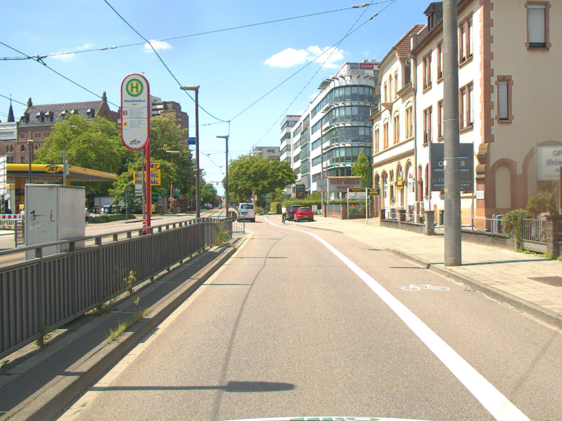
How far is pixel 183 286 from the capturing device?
978 cm

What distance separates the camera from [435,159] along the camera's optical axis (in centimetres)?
2703

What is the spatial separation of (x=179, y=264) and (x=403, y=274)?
5.04m

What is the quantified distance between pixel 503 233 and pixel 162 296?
39.5 ft

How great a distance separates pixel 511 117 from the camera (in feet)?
85.8

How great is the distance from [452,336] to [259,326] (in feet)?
7.71

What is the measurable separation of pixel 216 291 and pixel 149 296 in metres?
1.67

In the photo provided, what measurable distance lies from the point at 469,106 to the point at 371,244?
11.1 meters

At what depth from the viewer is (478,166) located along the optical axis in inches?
1043

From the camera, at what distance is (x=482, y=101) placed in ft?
88.3

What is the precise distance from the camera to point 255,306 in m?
8.50

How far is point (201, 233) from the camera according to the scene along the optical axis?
629 inches

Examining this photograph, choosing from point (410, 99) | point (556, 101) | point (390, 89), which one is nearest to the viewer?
point (556, 101)

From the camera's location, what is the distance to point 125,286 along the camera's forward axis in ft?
24.7

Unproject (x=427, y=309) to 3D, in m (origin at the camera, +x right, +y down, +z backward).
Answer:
(2.16, 1.40, -8.29)

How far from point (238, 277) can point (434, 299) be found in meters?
4.35

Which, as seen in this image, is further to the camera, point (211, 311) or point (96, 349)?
point (211, 311)

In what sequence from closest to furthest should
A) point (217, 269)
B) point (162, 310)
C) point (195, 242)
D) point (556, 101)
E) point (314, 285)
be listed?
point (162, 310)
point (314, 285)
point (217, 269)
point (195, 242)
point (556, 101)

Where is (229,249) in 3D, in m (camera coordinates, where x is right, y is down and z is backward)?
(-1.60, 1.17, -17.88)

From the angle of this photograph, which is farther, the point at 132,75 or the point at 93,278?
the point at 132,75

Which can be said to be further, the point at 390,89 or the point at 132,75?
the point at 390,89

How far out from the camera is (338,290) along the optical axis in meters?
10.2

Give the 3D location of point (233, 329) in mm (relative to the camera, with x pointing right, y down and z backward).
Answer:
(-581, 1401, -7023)
